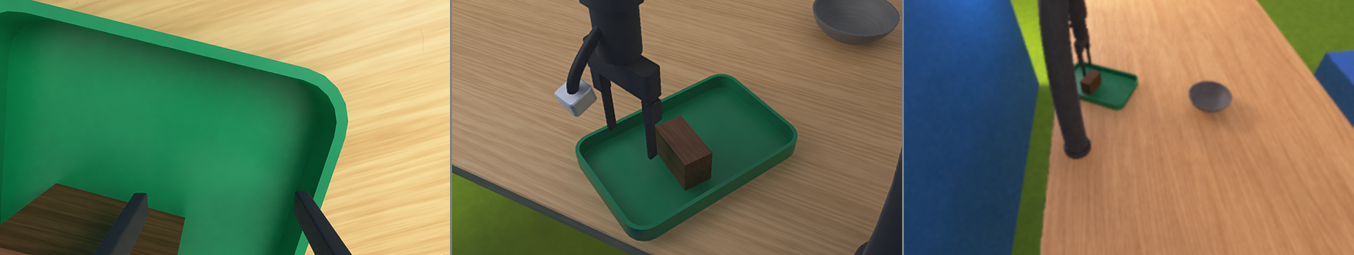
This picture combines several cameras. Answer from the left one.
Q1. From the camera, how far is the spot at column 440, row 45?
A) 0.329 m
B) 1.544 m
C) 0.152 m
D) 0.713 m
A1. C

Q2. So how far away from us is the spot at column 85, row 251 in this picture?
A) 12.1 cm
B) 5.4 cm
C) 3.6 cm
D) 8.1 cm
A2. A

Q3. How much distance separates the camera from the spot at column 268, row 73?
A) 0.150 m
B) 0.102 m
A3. A

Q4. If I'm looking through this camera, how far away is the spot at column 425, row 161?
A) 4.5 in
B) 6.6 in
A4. B

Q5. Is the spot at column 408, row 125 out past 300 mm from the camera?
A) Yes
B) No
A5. B

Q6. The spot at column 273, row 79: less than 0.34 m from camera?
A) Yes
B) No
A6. A

